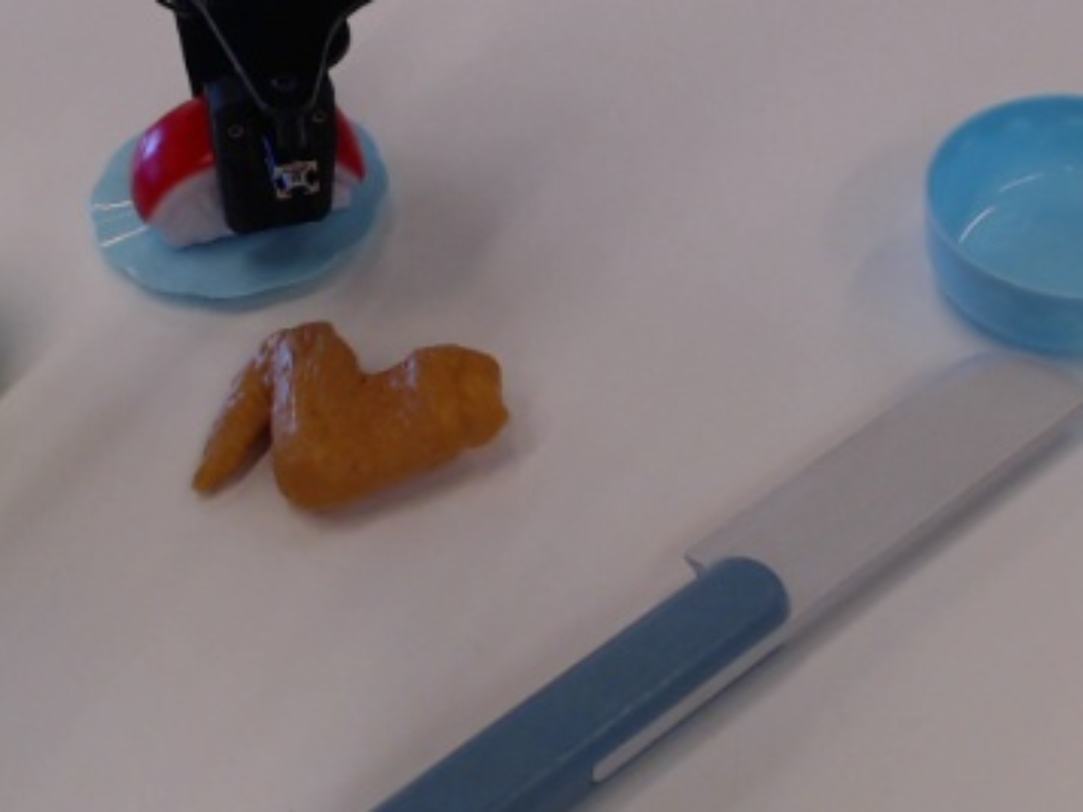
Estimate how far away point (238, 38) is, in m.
0.43
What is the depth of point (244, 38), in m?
0.43
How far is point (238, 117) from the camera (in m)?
0.43
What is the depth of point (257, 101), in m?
0.42
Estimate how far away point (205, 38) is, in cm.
47.8
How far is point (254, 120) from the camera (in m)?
0.44
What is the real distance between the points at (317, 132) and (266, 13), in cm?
3.1
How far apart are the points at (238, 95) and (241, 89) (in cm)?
0.2
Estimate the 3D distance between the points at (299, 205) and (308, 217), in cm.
0.5
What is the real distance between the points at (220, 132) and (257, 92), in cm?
2.6
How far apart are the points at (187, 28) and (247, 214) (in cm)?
5.3
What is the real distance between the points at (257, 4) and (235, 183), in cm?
4.5
